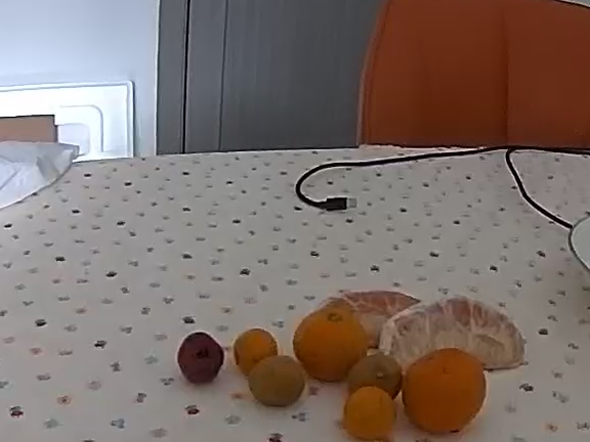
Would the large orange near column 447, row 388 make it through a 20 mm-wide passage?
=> no
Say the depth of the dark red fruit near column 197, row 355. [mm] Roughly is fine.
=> 389 mm
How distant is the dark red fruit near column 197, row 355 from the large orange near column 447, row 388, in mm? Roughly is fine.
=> 130 mm
